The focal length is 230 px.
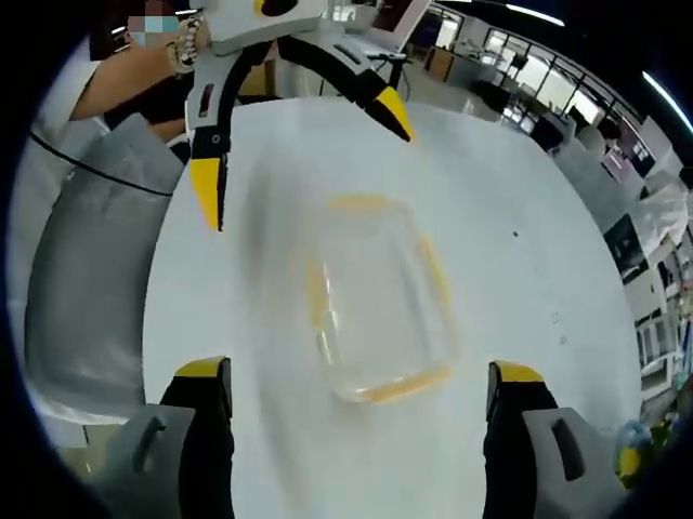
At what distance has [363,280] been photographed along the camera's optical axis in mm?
258

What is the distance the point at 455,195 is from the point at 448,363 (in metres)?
0.273

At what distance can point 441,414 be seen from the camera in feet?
0.637

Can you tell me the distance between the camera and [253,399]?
0.182 meters

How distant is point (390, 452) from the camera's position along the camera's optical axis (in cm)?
17.1

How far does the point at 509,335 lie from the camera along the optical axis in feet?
0.806

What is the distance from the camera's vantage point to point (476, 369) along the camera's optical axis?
22.2cm

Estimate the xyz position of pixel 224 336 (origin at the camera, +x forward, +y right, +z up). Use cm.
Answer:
(20.6, -13.9, -7.8)

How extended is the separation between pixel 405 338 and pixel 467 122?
2.231ft

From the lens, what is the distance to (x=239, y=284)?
23.6cm

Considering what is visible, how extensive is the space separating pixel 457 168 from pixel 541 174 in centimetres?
40.1

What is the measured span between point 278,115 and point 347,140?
0.647 ft

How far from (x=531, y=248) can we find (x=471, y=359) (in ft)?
0.830

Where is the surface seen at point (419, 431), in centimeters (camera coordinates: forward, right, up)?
(18.4, 6.6, -17.4)

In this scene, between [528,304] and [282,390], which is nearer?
[282,390]

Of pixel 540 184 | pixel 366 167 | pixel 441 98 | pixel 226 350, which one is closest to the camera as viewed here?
pixel 226 350

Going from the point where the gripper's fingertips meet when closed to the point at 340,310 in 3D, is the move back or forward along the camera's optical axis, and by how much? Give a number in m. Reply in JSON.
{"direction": "forward", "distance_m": 0.111}

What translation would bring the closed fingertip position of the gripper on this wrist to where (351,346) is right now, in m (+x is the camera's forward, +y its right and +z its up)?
(0.095, -0.016, -0.029)

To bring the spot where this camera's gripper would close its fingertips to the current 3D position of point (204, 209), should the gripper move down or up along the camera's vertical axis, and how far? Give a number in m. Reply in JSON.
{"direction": "up", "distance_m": 0.090}

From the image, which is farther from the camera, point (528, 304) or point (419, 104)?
point (419, 104)

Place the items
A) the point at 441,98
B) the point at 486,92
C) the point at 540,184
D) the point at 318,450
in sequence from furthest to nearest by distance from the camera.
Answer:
the point at 486,92, the point at 441,98, the point at 540,184, the point at 318,450

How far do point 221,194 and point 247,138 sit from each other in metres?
0.349

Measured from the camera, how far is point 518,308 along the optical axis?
26.6 centimetres

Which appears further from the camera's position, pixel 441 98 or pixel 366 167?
pixel 441 98

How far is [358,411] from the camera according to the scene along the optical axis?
0.191 m

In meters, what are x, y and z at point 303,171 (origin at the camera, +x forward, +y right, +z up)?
(0.334, -0.082, 0.146)

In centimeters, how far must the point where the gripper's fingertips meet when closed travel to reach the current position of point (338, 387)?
10.2
